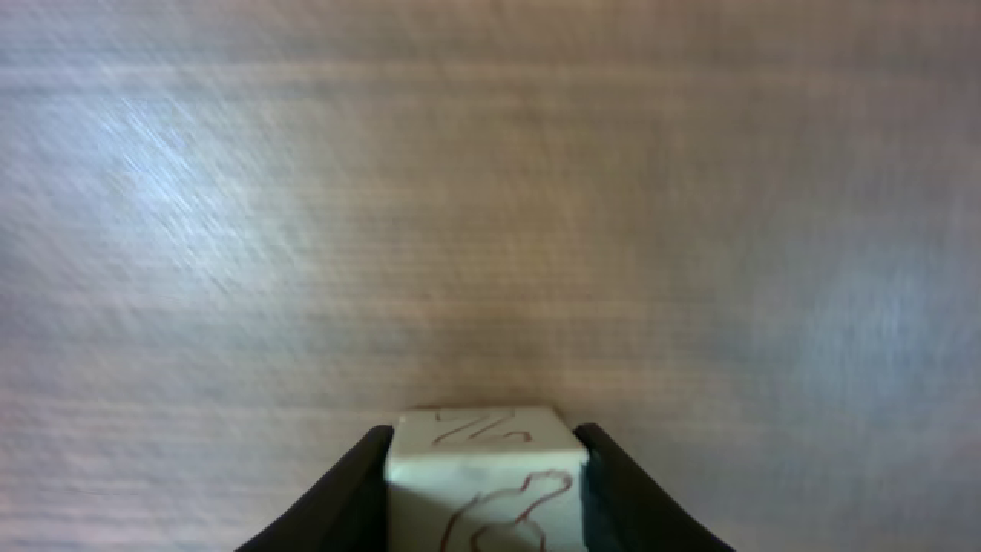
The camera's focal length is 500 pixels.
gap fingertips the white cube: 19 mm
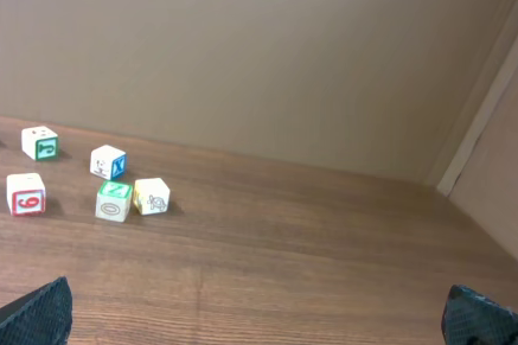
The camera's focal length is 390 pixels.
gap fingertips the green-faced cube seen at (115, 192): 343 mm
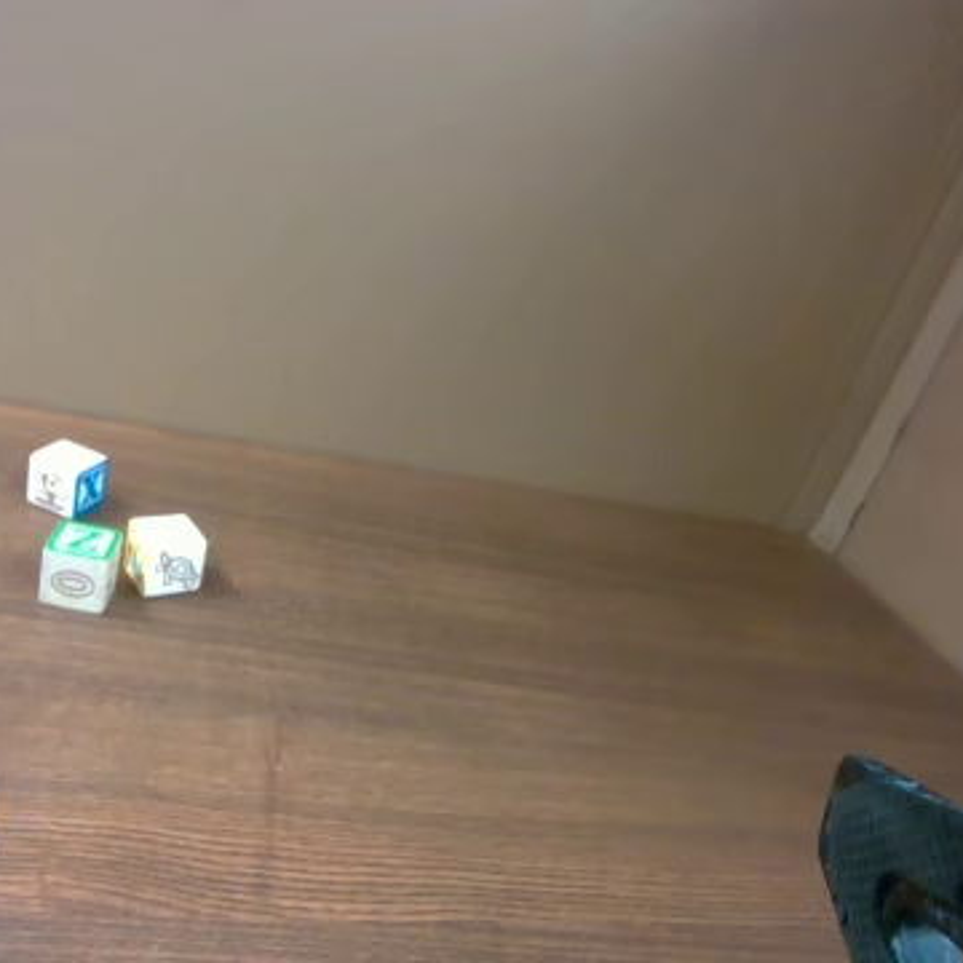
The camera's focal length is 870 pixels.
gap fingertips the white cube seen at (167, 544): 353 mm
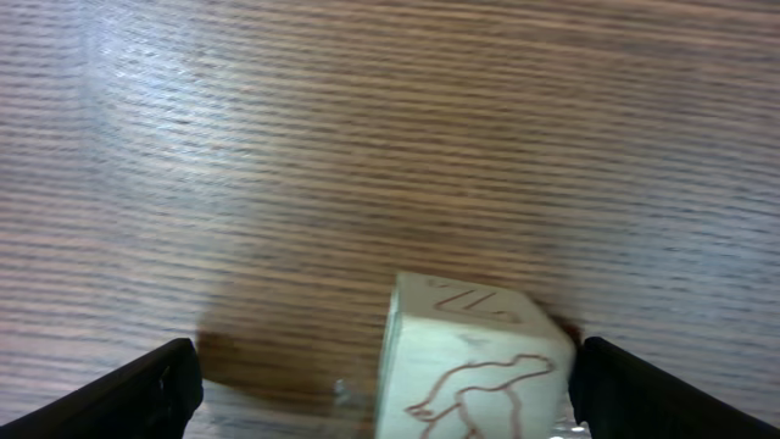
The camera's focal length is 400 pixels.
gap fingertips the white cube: 33 mm
